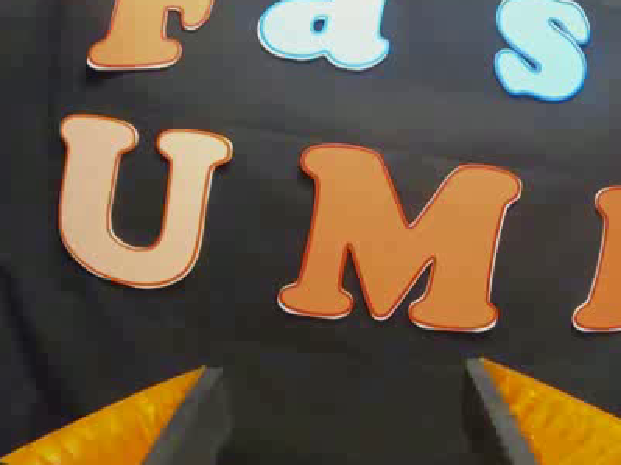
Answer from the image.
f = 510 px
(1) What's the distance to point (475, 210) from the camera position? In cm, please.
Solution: 75.6
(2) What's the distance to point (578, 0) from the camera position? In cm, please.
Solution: 74.1
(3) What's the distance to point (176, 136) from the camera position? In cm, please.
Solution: 76.7
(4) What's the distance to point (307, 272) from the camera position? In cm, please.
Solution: 78.3
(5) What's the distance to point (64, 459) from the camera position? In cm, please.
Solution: 11.4
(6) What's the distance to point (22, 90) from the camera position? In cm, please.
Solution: 78.9
